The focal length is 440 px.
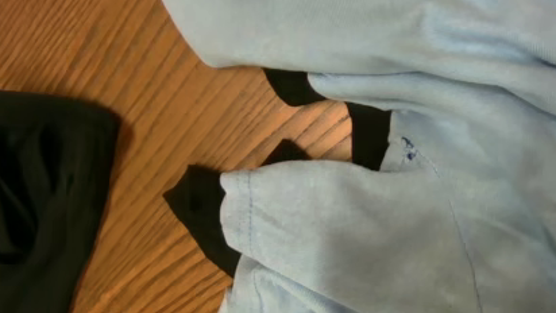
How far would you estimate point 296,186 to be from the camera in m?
0.200

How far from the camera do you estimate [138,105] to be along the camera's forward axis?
0.267 m

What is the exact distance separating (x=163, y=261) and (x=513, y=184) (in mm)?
198

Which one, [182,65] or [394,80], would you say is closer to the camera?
[394,80]

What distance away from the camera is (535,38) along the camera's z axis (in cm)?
15.9

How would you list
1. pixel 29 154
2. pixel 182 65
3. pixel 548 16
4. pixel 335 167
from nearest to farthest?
pixel 548 16
pixel 335 167
pixel 182 65
pixel 29 154

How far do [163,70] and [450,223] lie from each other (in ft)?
0.576

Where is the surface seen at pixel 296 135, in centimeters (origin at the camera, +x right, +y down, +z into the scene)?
(1.0, -1.1, 23.0)

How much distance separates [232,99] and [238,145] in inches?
0.98

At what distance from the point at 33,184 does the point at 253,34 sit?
0.188m

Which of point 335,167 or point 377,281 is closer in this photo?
point 377,281

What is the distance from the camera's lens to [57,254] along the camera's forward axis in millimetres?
293

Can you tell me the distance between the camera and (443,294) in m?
0.167

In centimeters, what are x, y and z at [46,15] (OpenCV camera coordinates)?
(-14.1, -8.6, 28.8)

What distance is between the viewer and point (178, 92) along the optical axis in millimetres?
256

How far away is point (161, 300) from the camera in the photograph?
10.64 inches

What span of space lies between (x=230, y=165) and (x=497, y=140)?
0.452ft

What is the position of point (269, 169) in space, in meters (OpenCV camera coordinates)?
(-0.004, 0.006, 0.206)

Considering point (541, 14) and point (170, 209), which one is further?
point (170, 209)

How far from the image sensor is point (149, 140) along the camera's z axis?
0.266 metres

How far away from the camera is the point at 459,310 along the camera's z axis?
16.4cm

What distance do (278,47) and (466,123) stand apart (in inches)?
3.46

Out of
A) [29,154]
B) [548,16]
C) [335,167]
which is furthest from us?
[29,154]
